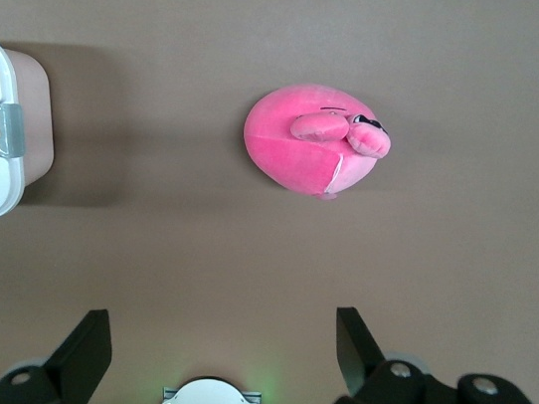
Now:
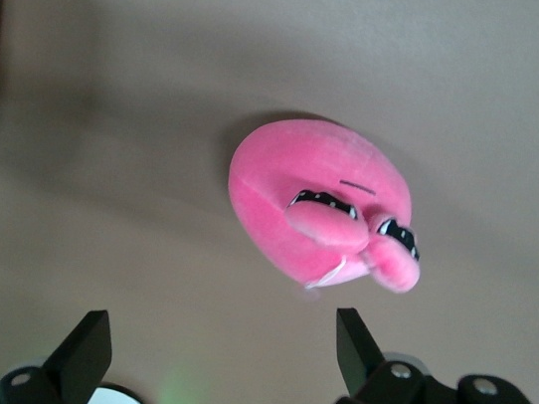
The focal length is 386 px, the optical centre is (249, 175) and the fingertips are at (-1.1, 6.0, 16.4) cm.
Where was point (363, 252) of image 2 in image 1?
[348, 137]
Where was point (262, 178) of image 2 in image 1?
[269, 127]
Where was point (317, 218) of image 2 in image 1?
[311, 119]
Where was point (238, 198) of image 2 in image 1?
[257, 150]
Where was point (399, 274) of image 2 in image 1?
[375, 140]
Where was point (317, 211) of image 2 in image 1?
[310, 116]
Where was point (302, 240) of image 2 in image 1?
[310, 153]
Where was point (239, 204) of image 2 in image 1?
[259, 154]
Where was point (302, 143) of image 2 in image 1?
[288, 96]
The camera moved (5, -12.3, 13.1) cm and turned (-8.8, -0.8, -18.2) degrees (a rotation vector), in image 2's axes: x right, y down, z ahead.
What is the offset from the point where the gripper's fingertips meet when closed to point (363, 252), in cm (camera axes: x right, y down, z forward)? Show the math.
Same point in image 1: (348, 137)
Lens distortion: small
Without the rotation = (348, 137) rotated by (8.8, 0.8, 18.2) degrees = (372, 111)
Disparity in y = 111 - 252 = -141 px
Pixels from centre = 111 - 175 = -64 px
Depth = (focal length * move down - pixels from centre * move ahead) / disparity = (386 * (-12.3) - (-64) * 13.1) / (-141) = (-4747.8 - (-838.4)) / (-141) = -3909.4 / (-141) = 27.7 cm
Right of the camera = (x - centre x) * depth / focal length = (363 - 249) * 27.7 / 386 = 8.2 cm
Down from the camera = (y - centre y) * depth / focal length = (252 - 175) * 27.7 / 386 = 5.5 cm
From the fingertips = (right, down, depth) - fingertips = (8.2, 5.5, 27.7) - (-1.1, 6.0, 16.4) = (9.3, -0.5, 11.3) cm
Would the fingertips close on that exact spot? no
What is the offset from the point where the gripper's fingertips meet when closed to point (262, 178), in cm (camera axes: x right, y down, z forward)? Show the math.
Same point in image 1: (269, 127)
Lens distortion: small
Without the rotation = (269, 127) rotated by (8.8, 0.8, 18.2) degrees = (299, 76)
Disparity in y = 76 - 178 = -102 px
Pixels from centre = 76 - 175 = -99 px
Depth = (focal length * move down - pixels from centre * move ahead) / disparity = (386 * (-12.3) - (-99) * 13.1) / (-102) = (-4747.8 - (-1296.9)) / (-102) = -3450.9 / (-102) = 33.8 cm
Right of the camera = (x - centre x) * depth / focal length = (262 - 249) * 33.8 / 386 = 1.1 cm
Down from the camera = (y - centre y) * depth / focal length = (178 - 175) * 33.8 / 386 = 0.3 cm
From the fingertips = (right, down, depth) - fingertips = (1.1, 0.3, 33.8) - (-1.1, 6.0, 16.4) = (2.2, -5.7, 17.4) cm
Would the fingertips close on that exact spot? no
